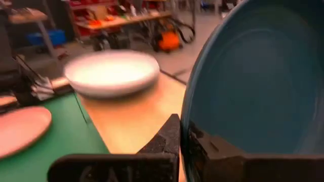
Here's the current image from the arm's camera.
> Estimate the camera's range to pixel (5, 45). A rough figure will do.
Pixel (5, 45) sits about 21 in away.
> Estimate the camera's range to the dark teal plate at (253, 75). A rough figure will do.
The dark teal plate at (253, 75) sits about 5 in away.
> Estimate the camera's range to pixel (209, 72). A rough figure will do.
Pixel (209, 72) sits about 5 in away.
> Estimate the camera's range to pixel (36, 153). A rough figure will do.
Pixel (36, 153) sits about 16 in away.
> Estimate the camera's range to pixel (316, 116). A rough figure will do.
Pixel (316, 116) sits about 6 in away.
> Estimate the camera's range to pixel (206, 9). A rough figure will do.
Pixel (206, 9) sits about 225 in away.
